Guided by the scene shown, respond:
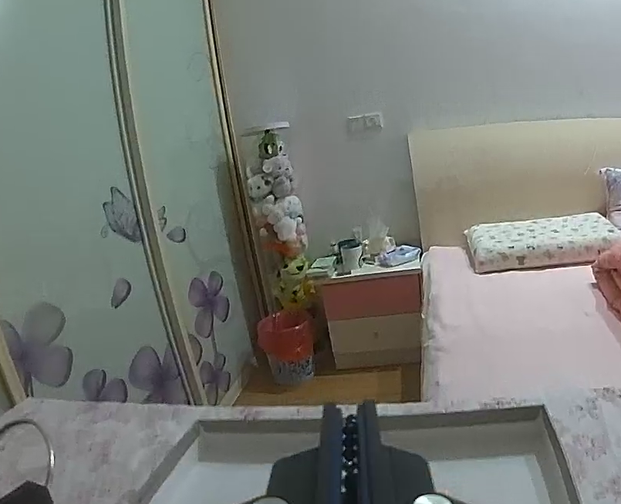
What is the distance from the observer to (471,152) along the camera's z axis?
2.111 meters

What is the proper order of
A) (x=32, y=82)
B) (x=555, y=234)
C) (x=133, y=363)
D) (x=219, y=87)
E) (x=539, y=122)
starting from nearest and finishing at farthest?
1. (x=32, y=82)
2. (x=133, y=363)
3. (x=555, y=234)
4. (x=539, y=122)
5. (x=219, y=87)

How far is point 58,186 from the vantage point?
125.2cm

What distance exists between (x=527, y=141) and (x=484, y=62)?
0.441 metres

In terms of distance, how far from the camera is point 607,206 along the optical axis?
1.920 m

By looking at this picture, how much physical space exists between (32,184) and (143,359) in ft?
2.349

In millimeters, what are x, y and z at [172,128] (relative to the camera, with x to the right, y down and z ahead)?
(-580, -525, 1890)

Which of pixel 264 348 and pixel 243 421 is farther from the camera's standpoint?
pixel 264 348

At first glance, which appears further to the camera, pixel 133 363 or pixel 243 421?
pixel 133 363

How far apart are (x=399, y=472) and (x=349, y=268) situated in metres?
2.068

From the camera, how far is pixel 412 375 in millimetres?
1992

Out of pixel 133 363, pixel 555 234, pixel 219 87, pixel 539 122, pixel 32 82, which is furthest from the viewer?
pixel 219 87

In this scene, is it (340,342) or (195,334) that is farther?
(340,342)

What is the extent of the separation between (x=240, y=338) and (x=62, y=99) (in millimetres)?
1404

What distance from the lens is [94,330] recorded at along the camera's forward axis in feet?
4.375

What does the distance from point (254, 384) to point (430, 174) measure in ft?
4.290

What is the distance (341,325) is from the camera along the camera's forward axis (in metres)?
2.144

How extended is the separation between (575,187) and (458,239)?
0.633 m

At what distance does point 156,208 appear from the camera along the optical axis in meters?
1.715

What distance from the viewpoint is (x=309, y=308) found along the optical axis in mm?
2292

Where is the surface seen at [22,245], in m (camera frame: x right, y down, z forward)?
(-0.763, -0.036, 1.091)

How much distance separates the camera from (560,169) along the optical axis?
78.77 inches

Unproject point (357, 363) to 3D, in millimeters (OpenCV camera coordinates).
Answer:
(217, 517, 2157)
